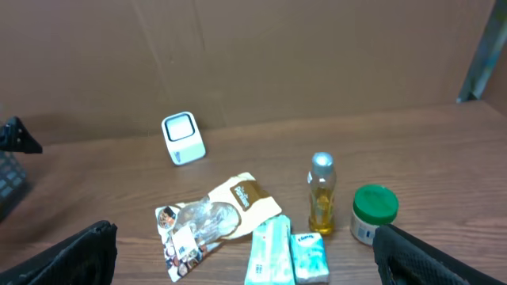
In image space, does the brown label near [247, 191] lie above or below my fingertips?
In the camera image, the brown label near [247, 191] is above the fingertips.
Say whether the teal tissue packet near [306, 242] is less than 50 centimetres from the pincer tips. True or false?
True.
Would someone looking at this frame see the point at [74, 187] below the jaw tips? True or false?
False.
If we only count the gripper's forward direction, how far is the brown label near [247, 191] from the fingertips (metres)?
0.36 metres more.
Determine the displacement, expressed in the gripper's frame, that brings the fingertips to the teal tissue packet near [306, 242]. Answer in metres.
Move the gripper 0.09 metres to the right, 0.26 metres down and 0.25 metres forward.
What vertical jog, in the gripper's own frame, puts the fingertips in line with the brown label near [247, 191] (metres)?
The up/down offset of the brown label near [247, 191] from the tool axis, in the gripper's frame, is 0.24 metres down.
